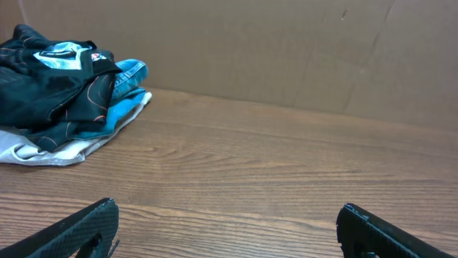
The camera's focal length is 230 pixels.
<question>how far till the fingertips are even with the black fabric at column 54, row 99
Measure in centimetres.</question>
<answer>About 22.7 cm.</answer>
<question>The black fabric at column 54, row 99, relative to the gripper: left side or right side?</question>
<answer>Left, I think.</answer>
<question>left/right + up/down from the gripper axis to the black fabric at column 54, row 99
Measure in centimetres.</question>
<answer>Go 23.8 cm to the left and 2.9 cm down.</answer>
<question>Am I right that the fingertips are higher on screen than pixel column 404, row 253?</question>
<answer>Yes.</answer>
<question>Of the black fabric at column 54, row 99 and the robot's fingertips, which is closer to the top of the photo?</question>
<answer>The black fabric at column 54, row 99 is nearer the top of the photo than the robot's fingertips.</answer>
